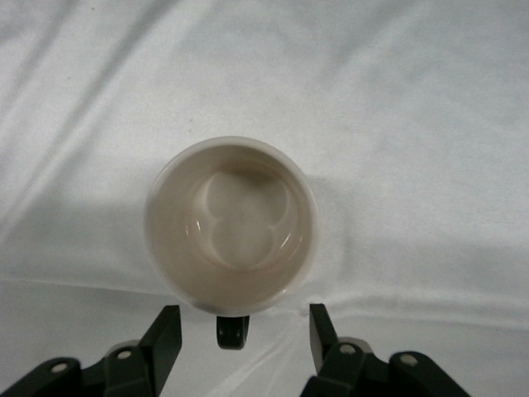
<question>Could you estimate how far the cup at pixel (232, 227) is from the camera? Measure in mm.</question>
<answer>246 millimeters</answer>
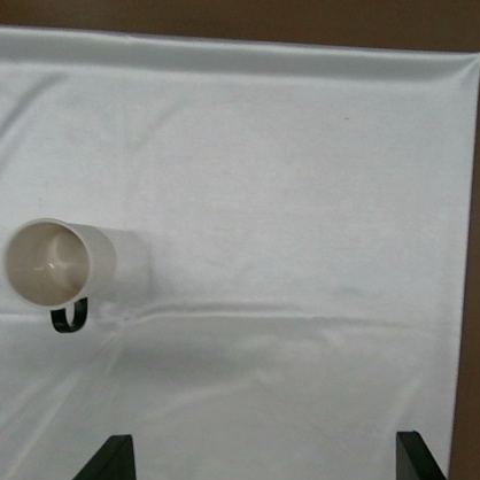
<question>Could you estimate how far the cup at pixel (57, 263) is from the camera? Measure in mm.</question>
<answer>535 millimeters</answer>
